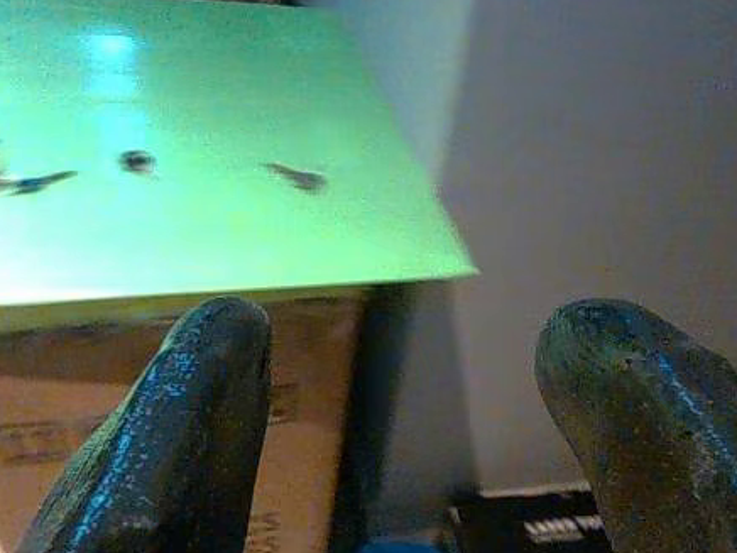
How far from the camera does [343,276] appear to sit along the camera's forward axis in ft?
1.584

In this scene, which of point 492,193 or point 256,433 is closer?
point 256,433

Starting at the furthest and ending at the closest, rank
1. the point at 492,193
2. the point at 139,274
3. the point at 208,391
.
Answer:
the point at 492,193, the point at 139,274, the point at 208,391

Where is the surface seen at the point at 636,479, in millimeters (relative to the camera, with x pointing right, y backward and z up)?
(31, -78, -23)

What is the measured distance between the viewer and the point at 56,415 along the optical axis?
497 millimetres

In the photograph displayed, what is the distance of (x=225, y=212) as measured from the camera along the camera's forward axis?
53.2 centimetres

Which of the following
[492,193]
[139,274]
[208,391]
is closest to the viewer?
[208,391]

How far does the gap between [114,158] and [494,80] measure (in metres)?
0.315

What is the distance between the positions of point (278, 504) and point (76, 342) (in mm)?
307

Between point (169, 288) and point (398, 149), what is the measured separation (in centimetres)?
28.9

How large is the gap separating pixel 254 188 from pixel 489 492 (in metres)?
0.536

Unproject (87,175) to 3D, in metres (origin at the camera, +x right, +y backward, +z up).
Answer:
(-0.225, -0.544, 0.081)

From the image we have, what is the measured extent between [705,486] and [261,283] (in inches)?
16.35

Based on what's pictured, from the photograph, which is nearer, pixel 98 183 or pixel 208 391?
pixel 208 391

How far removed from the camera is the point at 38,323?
1.442 ft

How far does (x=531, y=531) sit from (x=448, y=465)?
130 millimetres

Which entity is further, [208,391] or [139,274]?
[139,274]

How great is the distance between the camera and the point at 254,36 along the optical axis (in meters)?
0.847

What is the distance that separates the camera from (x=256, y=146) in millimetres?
621

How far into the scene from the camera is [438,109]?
55.0 cm

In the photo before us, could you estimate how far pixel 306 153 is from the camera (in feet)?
2.040

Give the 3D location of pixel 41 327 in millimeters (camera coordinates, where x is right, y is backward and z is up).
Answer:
(-213, -442, -33)

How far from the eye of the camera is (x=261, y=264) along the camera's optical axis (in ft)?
1.581
